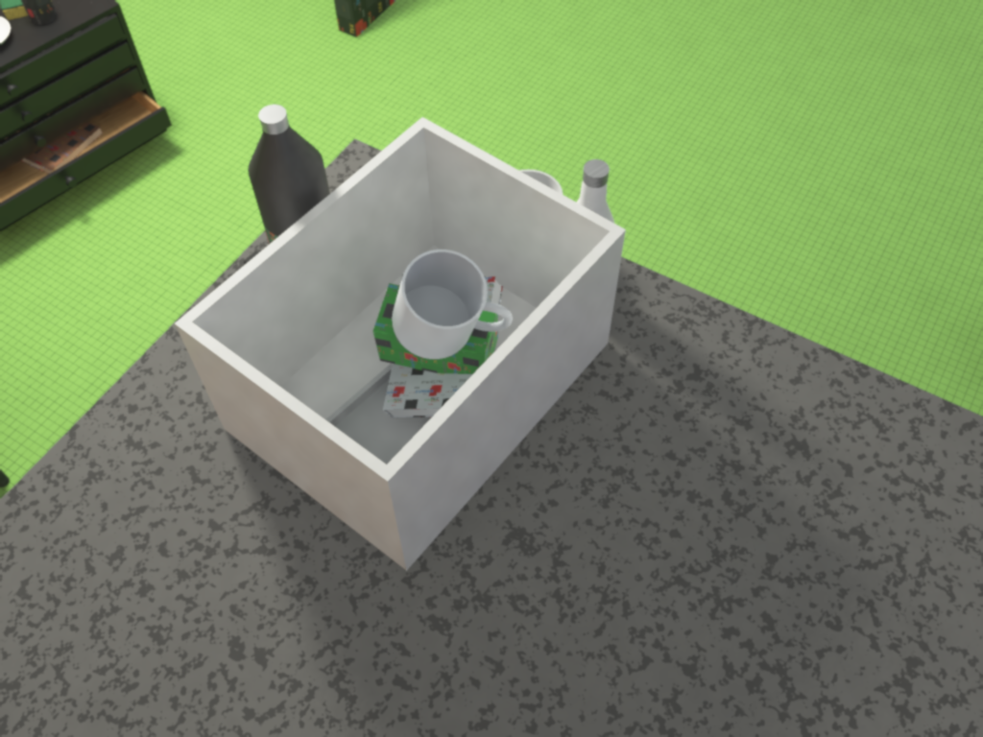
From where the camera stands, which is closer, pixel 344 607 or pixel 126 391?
pixel 344 607

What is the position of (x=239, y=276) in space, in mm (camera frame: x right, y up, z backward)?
(-274, 100, -1051)

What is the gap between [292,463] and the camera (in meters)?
1.099

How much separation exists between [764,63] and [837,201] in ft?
1.895

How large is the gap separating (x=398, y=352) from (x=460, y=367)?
0.246 ft

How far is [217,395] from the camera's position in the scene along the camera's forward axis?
110.8 centimetres

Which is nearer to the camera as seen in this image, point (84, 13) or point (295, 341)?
point (295, 341)

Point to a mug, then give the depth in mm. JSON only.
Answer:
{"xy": [443, 302], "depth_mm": 1108}

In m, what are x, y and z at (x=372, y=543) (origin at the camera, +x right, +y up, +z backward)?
(-0.136, -0.201, -1.110)

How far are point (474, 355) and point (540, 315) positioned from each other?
0.117 metres

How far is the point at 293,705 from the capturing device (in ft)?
3.320

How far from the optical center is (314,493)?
3.699 feet

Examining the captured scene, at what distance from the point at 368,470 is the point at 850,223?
2021 millimetres

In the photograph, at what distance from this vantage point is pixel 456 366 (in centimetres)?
113.8

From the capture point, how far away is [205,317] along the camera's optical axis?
103.3cm

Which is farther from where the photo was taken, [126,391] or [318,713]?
[126,391]

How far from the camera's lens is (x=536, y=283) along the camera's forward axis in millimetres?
1256

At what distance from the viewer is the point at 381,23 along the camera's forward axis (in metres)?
3.055
